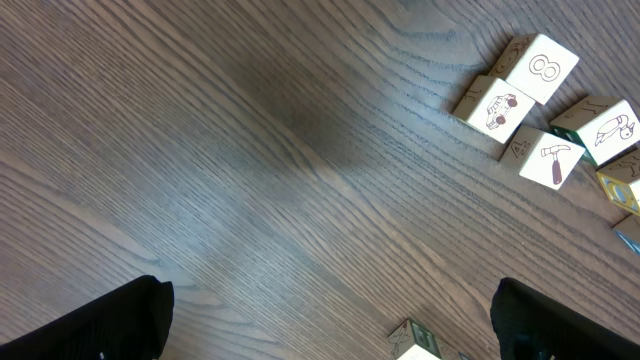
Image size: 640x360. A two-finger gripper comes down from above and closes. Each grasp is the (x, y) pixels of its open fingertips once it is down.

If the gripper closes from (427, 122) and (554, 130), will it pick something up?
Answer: No

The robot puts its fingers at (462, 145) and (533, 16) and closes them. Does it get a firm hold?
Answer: Yes

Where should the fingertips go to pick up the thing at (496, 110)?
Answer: [[462, 143], [549, 28]]

